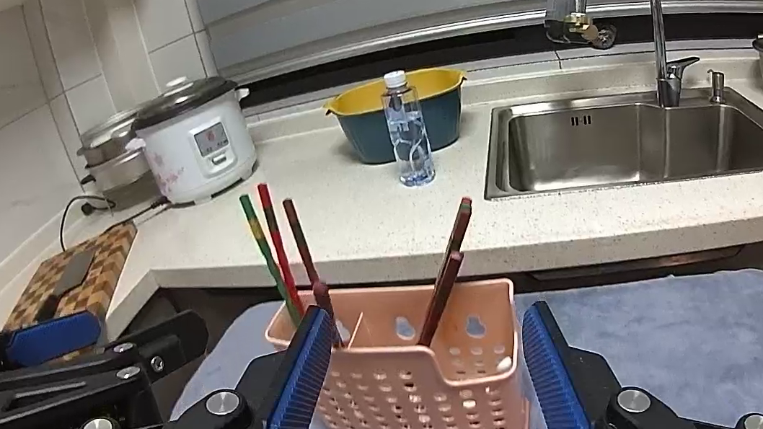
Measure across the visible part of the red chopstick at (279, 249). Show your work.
Physical size: about 10.1 cm
Opposite edges: (260, 183), (294, 300)
Size in the image = sqrt((294 - 260)^2 + (300 - 183)^2) = 122 px
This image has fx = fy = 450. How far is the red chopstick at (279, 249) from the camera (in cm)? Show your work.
Depth = focal length * physical size / size in the image = 450 * 10.1 / 122 = 37.3 cm
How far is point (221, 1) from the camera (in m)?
1.02
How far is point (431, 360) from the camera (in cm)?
27.8
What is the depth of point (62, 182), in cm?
95.1
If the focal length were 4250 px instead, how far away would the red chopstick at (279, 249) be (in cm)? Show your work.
Depth = focal length * physical size / size in the image = 4250 * 10.1 / 122 = 351.8 cm
